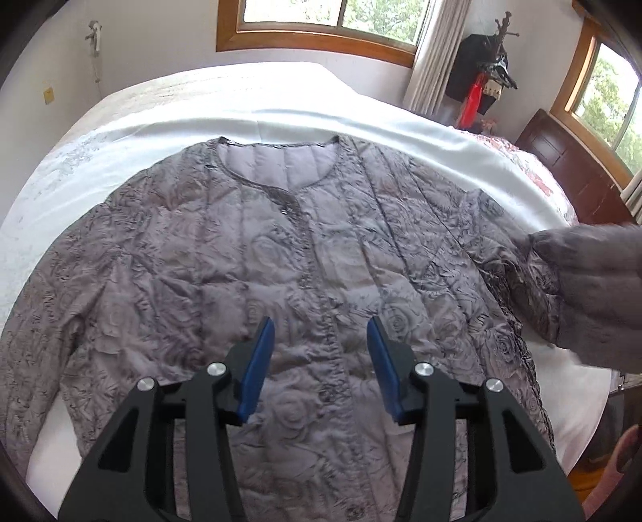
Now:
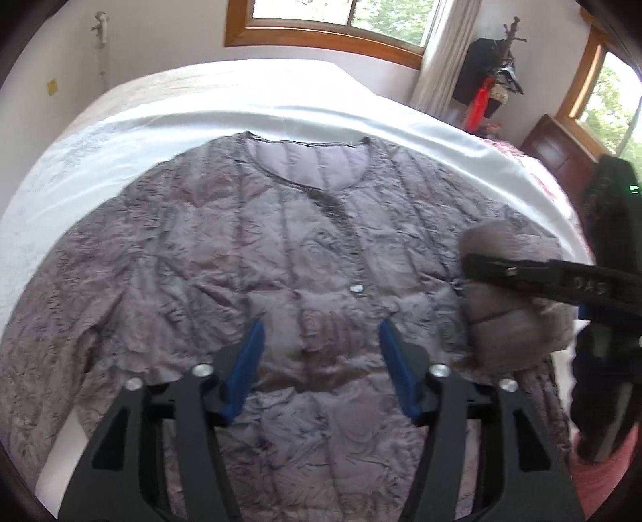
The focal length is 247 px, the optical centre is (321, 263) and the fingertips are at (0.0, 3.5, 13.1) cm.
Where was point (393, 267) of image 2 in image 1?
[344, 260]
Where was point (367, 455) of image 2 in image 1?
[300, 443]
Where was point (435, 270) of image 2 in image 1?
[390, 262]
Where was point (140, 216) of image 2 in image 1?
[121, 219]
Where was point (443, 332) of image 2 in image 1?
[393, 325]
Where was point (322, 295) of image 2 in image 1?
[268, 287]
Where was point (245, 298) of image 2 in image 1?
[199, 289]
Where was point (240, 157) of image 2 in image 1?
[211, 162]
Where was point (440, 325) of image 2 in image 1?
[390, 318]
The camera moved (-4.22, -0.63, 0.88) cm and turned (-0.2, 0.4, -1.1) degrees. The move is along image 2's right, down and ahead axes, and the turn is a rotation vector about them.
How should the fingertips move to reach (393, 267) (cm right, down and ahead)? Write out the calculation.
In image 1: (344, 260)
Lens distortion: small
Without the rotation = (344, 260) rotated by (0.2, -0.4, 1.1) degrees = (342, 260)
Shift in x = 342 - 393 = -51 px
Pixels from centre = 342 - 321 = 21 px
Depth = (focal length * move right - pixels from centre * move ahead) / shift = (247 * (-4.22) - 21 * 0.88) / (-51) = (-1042.34 - 18.48) / (-51) = -1060.82 / (-51) = 20.8 cm
Right of the camera: about 6.3 cm
Down from the camera: about 0.3 cm
From the fingertips = (right, down, depth) - fingertips = (6.3, 0.3, 20.8) - (0.0, 3.5, 13.1) = (6.3, -3.2, 7.7) cm
Would the fingertips close on that exact spot? no
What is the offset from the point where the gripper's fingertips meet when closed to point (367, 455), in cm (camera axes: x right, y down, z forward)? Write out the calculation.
In image 1: (300, 443)
Lens distortion: too large to triangulate
Depth by eye: about 11.3 cm
Right of the camera: about 2.8 cm
Down from the camera: about 11.5 cm
From the fingertips = (right, down, depth) - fingertips = (2.8, 11.5, 11.3) - (0.0, 3.5, 13.1) = (2.8, 8.0, -1.8) cm
Would the fingertips close on that exact spot? no
